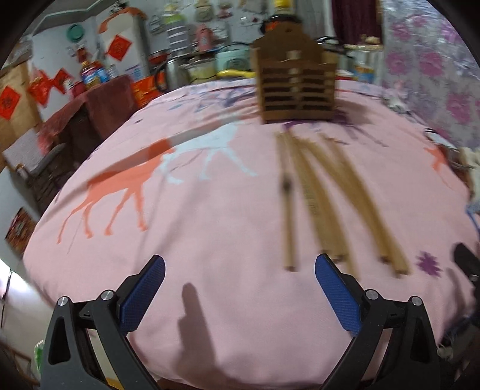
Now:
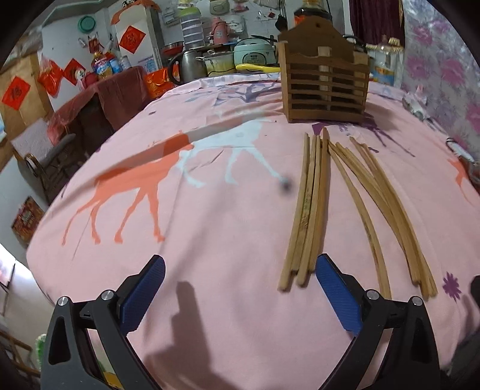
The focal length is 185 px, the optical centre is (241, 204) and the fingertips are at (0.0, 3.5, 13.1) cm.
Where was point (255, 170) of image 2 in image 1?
[229, 167]
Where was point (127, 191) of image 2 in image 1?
[116, 192]
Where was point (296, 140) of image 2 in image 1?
[268, 139]
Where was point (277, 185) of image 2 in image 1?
[249, 179]
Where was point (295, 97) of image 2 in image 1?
[269, 100]
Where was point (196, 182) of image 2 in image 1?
[176, 180]
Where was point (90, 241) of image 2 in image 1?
[83, 237]
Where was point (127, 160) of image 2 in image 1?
[116, 164]
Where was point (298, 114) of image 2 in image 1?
[272, 115]
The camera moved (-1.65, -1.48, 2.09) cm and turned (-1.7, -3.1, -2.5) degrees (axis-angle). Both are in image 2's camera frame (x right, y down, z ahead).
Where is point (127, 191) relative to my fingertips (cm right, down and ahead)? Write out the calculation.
In image 1: (116, 192)
Lens distortion: too large to triangulate
Depth by eye: about 20.1 cm
Right of the camera: about -14.3 cm
Down from the camera: about -1.6 cm
From the fingertips = (right, down, depth) - fingertips = (-14.3, -1.6, 20.1) - (0.0, 3.5, 13.1) = (-14.3, -5.1, 7.0) cm
Would the fingertips close on that exact spot? no
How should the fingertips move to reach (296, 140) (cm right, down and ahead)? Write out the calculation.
In image 1: (268, 139)
Lens distortion: too large to triangulate
Depth by eye: about 23.0 cm
Right of the camera: about 7.5 cm
Down from the camera: about -8.5 cm
From the fingertips = (right, down, depth) - fingertips = (7.5, -8.5, 23.0) - (0.0, 3.5, 13.1) = (7.5, -12.0, 9.9) cm
Would the fingertips close on that exact spot? no
